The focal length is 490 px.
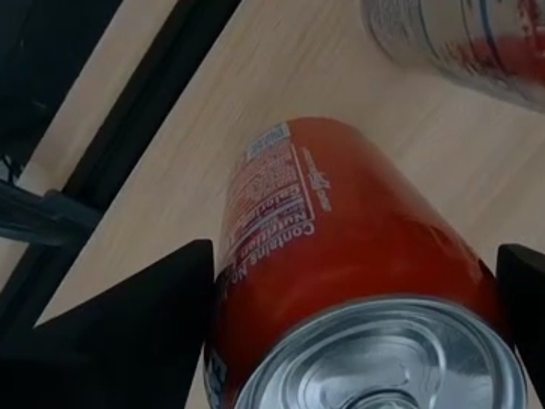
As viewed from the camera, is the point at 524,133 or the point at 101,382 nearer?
the point at 101,382

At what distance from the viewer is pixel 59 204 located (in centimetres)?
22.6

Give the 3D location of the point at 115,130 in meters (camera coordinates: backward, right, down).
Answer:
(-0.223, -0.069, -0.033)

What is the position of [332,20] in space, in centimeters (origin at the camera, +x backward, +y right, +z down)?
(-17.7, 2.3, -6.8)

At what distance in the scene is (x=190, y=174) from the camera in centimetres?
19.8

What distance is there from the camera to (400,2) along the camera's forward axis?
124 mm

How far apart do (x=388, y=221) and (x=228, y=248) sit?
34mm

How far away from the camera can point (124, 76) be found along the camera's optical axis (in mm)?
216

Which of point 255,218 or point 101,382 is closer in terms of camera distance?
point 101,382

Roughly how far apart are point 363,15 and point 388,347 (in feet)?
0.441

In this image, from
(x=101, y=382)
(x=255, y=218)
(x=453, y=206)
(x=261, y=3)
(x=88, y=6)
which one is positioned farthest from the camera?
(x=88, y=6)

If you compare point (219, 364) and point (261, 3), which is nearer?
point (219, 364)

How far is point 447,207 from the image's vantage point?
20.1cm

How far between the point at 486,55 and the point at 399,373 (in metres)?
0.057

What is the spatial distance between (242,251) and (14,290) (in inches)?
7.80

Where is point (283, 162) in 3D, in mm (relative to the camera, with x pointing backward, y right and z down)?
(-120, 3, -10)

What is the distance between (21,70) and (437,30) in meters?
0.527

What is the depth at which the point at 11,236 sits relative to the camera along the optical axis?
0.207 meters

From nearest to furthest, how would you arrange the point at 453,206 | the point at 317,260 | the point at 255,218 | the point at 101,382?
the point at 101,382 → the point at 317,260 → the point at 255,218 → the point at 453,206

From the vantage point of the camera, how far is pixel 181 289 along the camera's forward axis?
0.082 meters

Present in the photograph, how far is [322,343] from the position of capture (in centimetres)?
7.5

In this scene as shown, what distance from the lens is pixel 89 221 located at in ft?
0.741

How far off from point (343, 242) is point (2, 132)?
236mm
